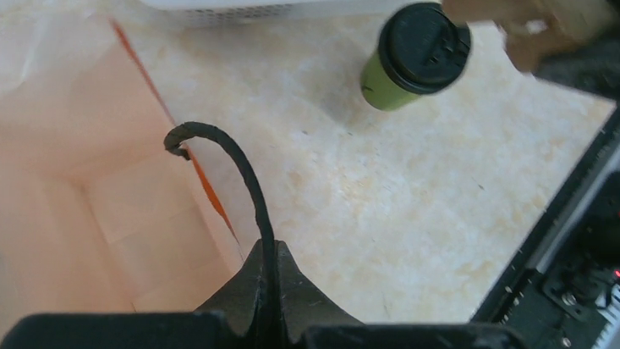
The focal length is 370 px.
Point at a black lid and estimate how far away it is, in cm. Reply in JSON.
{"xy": [417, 47], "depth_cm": 33.9}
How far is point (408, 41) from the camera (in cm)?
33.8
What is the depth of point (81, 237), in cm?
36.0
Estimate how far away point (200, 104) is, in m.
0.433
